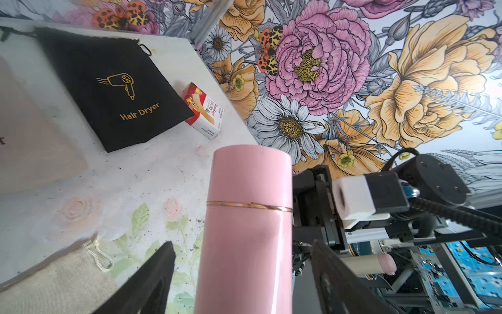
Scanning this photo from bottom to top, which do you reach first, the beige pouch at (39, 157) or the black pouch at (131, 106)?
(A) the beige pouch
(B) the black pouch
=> A
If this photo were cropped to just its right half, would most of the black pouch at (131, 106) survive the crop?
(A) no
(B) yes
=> A
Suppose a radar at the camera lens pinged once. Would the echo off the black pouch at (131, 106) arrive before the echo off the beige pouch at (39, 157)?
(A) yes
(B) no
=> B
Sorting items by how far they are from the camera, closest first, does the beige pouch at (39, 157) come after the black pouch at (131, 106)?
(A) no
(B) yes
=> A
